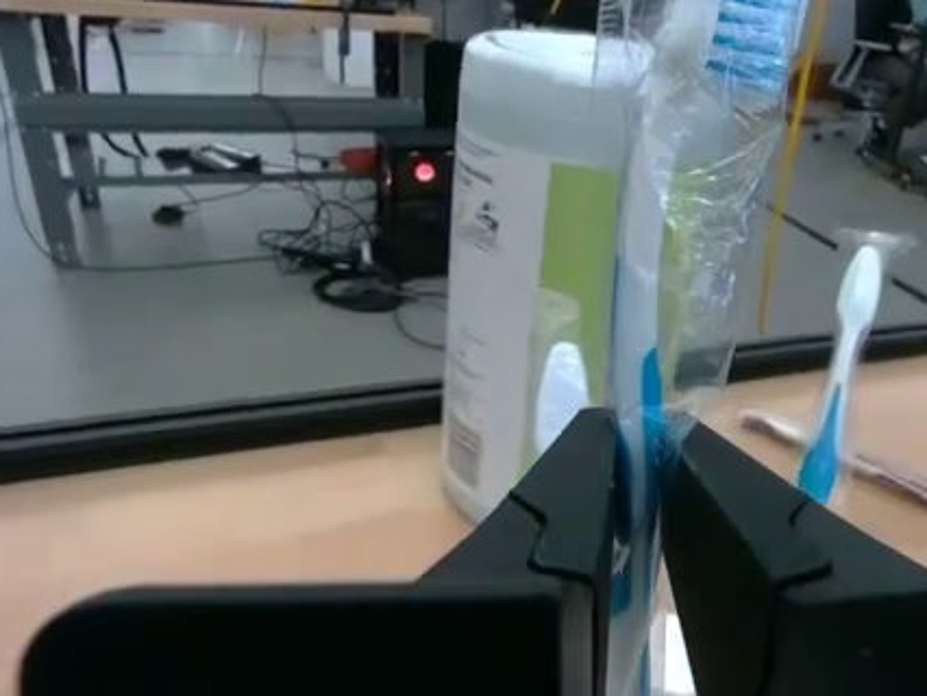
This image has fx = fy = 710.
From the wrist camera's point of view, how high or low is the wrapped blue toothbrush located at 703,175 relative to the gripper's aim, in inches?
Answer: Go 1.6 inches up.
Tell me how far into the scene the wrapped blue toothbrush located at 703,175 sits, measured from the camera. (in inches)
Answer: Depth: 3.8 inches.
